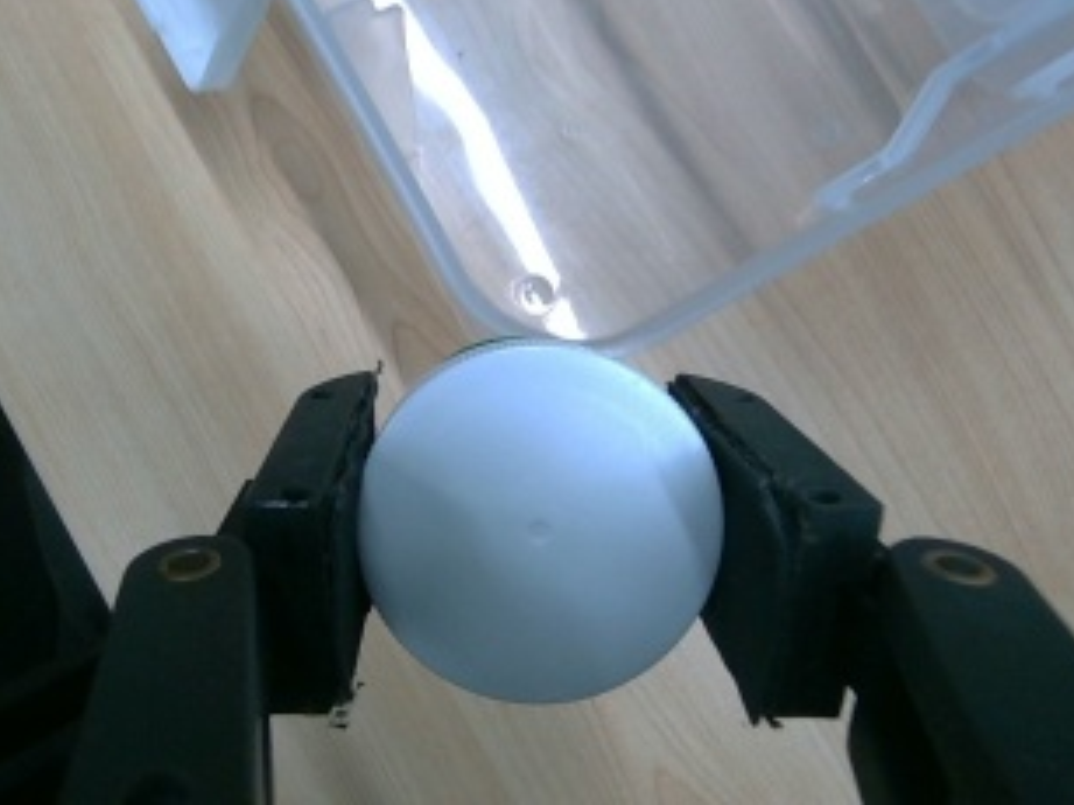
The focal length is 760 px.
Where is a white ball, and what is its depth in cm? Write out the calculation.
Position in the image: (543, 491)
Opposite edges: (540, 344), (540, 701)
Apparent span = 701 - 344 = 357 px
Actual span ≈ 3.8 cm
Depth = focal length * actual span / apparent span = 760 * 3.8 / 357 = 8.1 cm
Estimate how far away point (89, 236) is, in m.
0.27
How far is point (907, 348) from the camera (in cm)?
26.5
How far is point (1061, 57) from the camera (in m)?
0.17
